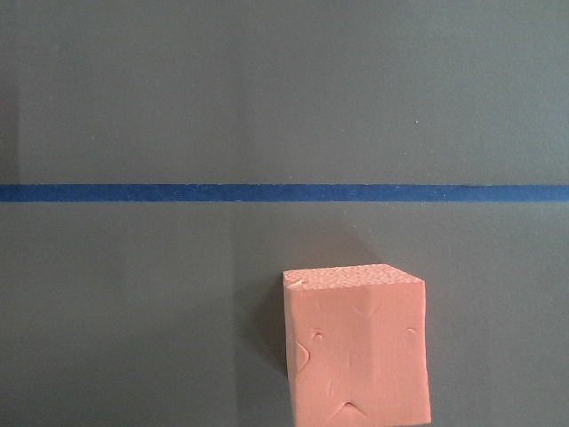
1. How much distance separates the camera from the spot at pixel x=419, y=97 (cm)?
~23.4 cm
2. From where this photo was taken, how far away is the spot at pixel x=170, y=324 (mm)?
~228 mm
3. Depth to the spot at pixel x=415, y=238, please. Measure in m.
~0.234 m
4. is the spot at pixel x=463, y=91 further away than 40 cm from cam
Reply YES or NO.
NO
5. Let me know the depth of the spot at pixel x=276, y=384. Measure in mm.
~230 mm
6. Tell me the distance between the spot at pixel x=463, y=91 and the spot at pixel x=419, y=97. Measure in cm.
~2.6 cm
